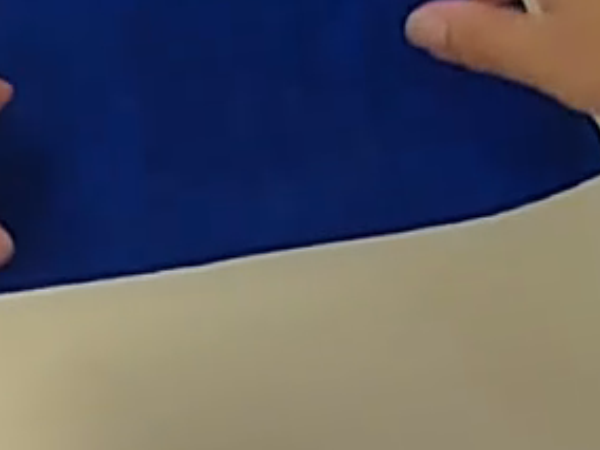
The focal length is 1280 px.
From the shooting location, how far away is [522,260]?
2.248ft

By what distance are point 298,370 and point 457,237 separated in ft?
0.394

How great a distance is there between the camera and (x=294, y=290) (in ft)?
2.429

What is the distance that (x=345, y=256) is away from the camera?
2.394ft

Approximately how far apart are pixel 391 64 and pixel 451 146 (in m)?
0.038

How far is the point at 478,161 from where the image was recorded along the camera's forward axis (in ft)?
1.475

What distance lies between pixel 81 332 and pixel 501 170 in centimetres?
35.5

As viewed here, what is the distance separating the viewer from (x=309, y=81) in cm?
46.2

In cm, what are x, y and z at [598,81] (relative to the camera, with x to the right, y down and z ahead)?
(8.4, -4.1, 37.4)

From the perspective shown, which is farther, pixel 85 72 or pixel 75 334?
pixel 75 334

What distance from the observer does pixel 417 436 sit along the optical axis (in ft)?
2.351

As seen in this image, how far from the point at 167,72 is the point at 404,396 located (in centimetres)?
31.8

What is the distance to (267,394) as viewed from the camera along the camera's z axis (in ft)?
2.442

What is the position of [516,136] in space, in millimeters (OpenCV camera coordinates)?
(73, -31, 449)

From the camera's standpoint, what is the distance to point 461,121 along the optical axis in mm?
454

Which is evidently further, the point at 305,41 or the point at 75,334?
the point at 75,334

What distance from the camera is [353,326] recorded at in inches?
28.80

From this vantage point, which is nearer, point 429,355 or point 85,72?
point 85,72

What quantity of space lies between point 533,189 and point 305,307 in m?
0.308

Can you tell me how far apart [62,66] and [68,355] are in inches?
12.39

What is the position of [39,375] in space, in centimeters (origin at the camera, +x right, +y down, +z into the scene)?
(-14.9, 8.6, 72.9)
